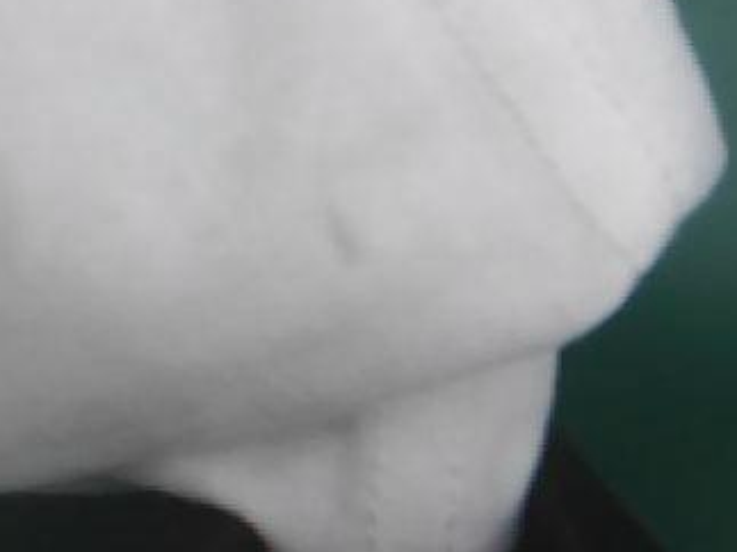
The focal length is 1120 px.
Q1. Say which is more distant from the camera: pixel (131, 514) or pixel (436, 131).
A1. pixel (131, 514)

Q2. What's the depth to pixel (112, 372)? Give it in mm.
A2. approximately 90 millimetres

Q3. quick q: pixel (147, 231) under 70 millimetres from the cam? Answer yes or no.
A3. no

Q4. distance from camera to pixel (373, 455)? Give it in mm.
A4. approximately 99 millimetres

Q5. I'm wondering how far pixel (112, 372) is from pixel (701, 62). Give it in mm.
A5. approximately 59 millimetres

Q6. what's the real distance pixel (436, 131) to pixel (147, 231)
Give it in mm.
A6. approximately 24 millimetres

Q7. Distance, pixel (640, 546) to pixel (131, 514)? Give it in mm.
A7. approximately 52 millimetres

